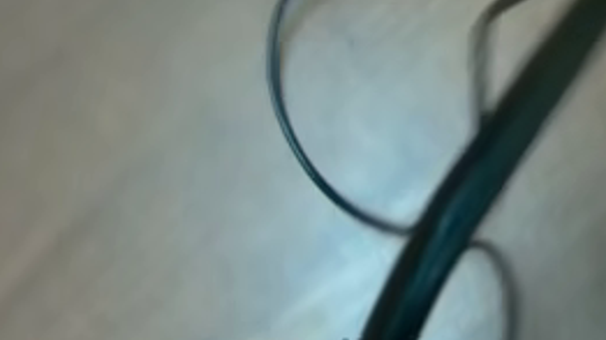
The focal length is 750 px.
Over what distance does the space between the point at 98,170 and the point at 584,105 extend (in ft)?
0.91

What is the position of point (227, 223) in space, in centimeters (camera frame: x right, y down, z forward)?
(-4.1, 3.0, 42.6)

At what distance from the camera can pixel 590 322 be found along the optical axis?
14.94 inches

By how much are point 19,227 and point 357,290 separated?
0.20m

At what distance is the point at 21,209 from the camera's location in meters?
0.46

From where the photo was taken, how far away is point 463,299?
0.39m

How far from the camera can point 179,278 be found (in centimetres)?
42.9

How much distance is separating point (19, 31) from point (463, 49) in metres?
0.27

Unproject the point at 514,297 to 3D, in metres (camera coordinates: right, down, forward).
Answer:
(0.112, 0.067, 0.389)

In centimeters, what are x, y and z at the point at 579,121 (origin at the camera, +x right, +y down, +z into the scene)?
(14.7, -2.6, 39.0)

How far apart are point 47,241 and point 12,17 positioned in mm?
140

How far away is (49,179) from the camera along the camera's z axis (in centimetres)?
45.3

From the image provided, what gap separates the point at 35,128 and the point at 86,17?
2.89 inches

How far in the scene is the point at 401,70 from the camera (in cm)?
41.4

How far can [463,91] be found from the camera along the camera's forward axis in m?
0.41

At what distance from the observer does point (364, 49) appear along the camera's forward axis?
0.42m

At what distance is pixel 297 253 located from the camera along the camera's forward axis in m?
0.42

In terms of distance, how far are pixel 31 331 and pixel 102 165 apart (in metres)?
0.10
